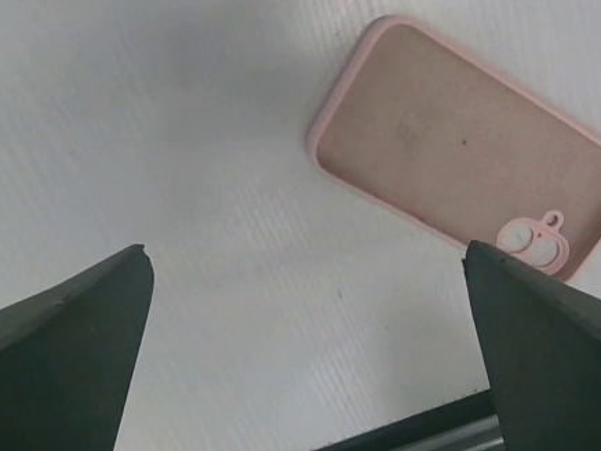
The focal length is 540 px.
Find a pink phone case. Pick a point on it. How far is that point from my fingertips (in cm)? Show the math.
Where the fingertips would meet: pixel (307, 255), depth ≈ 14.9 cm
Pink phone case: pixel (419, 128), depth ≈ 23.7 cm
Forward = object depth - fingertip depth = 23.7 - 14.9 = 8.8 cm
Right of the fingertips ≈ 4.8 cm
Down from the fingertips ≈ -4.5 cm
Total distance = sqrt(forward^2 + right^2 + down^2) = sqrt(8.8^2 + 4.8^2 + (-4.5)^2) = 11.0 cm
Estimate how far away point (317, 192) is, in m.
0.246
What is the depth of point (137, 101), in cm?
22.5
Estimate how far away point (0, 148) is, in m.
0.227
